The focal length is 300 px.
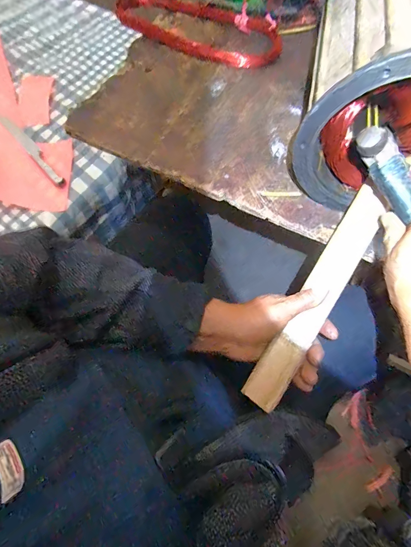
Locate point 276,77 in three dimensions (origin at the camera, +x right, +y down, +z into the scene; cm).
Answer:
(12.9, -35.7, 53.2)

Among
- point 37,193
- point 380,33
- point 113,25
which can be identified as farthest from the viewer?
point 113,25

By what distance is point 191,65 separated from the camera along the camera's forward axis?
537 millimetres

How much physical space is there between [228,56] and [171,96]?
151 mm

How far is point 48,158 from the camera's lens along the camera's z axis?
70.5cm

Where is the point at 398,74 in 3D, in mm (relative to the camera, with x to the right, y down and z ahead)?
(166, -171, 250)

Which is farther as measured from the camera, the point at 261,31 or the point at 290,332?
the point at 261,31

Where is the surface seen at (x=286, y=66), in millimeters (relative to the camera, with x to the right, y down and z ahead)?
(152, -386, 544)

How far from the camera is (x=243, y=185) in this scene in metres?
0.439

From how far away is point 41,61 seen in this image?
81.9 cm

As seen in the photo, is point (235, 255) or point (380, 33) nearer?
point (380, 33)

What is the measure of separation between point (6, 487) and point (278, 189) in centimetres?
42.4

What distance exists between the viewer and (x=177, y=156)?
460mm

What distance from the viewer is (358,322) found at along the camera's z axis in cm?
46.3

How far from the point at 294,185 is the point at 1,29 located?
3.369 feet

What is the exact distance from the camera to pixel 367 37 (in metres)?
0.293

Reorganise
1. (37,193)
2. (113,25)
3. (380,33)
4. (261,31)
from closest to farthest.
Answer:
(380,33), (261,31), (37,193), (113,25)

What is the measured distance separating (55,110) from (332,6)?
67.2 cm

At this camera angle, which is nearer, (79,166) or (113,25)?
(79,166)

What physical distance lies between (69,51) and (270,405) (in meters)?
1.045

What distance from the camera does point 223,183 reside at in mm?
438

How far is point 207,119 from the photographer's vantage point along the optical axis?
1.584ft

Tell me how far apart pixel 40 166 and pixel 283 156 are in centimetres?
53.1
